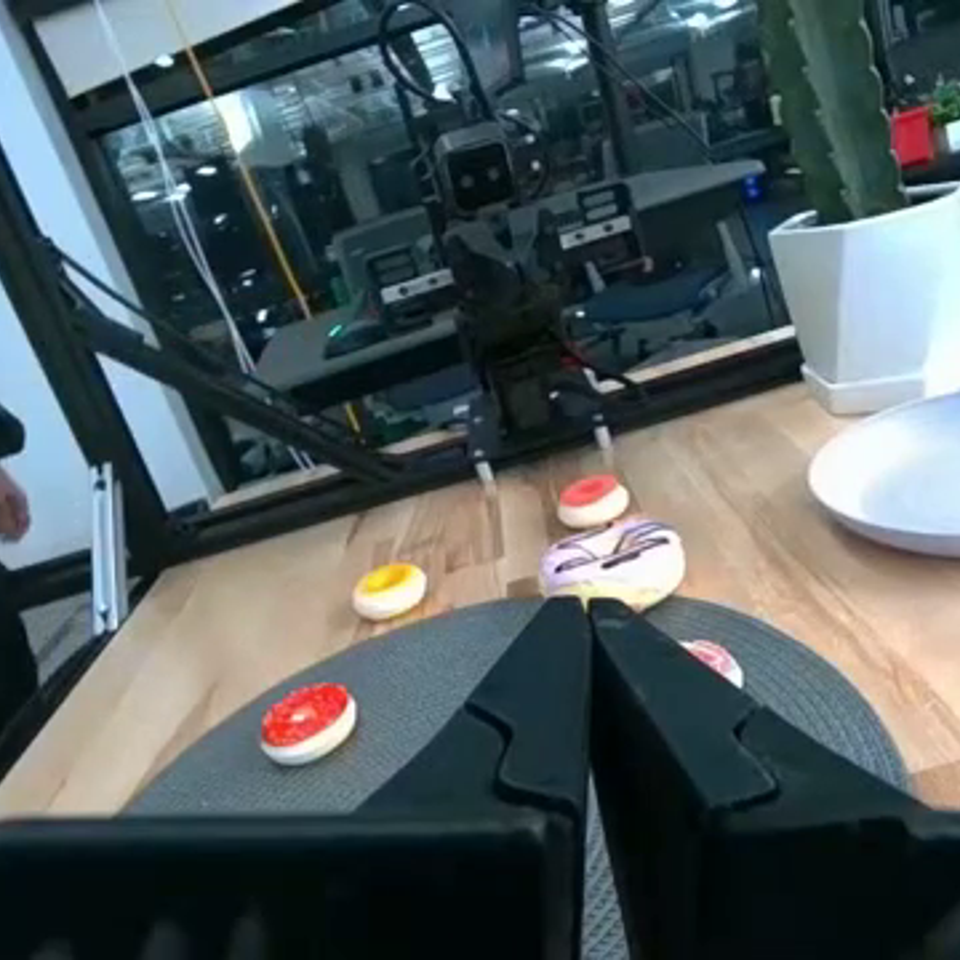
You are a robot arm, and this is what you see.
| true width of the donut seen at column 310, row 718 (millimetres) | 48 |
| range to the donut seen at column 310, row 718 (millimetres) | 431 |
